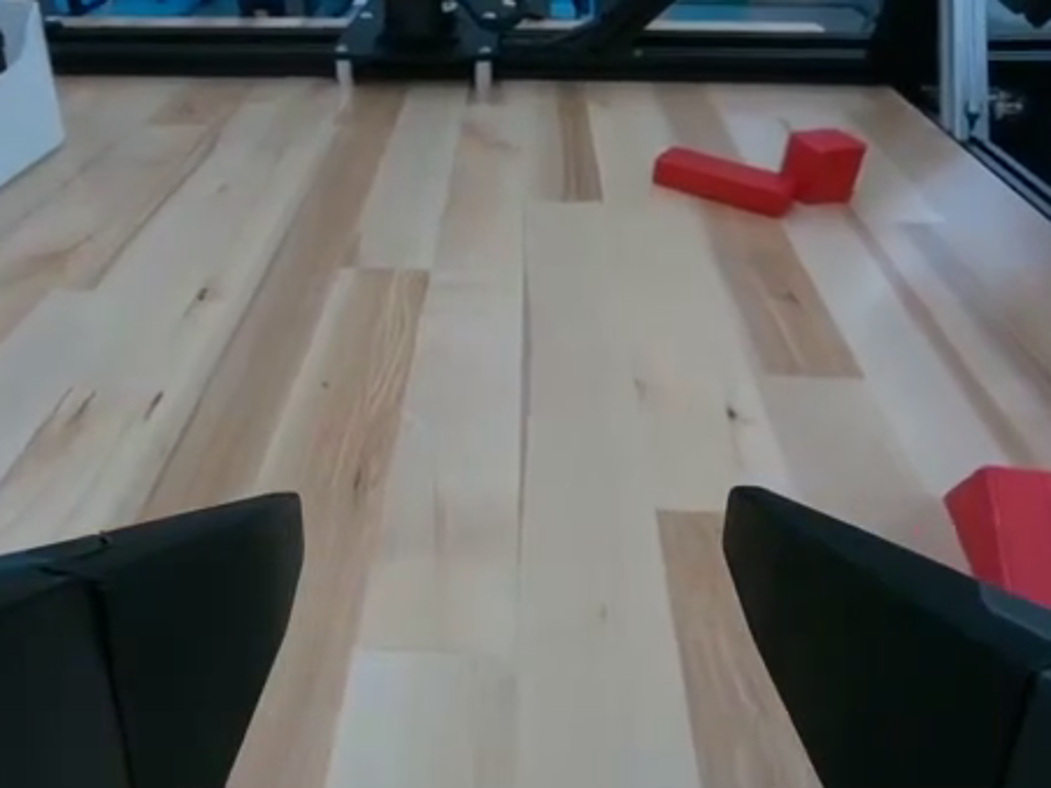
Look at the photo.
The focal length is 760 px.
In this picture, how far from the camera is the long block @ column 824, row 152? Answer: The depth is 0.395 m.
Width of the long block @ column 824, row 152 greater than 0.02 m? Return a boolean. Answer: True
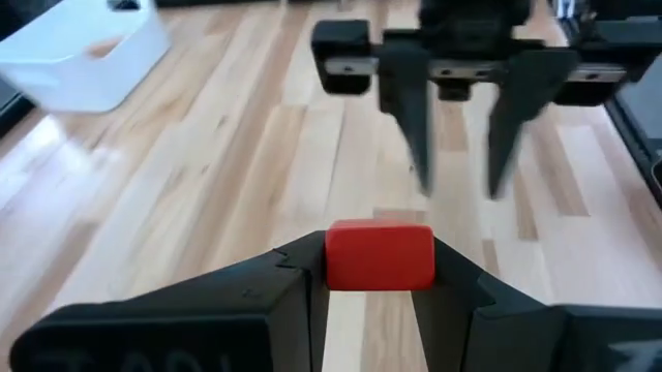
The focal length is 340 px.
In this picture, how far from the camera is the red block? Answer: The depth is 0.081 m.
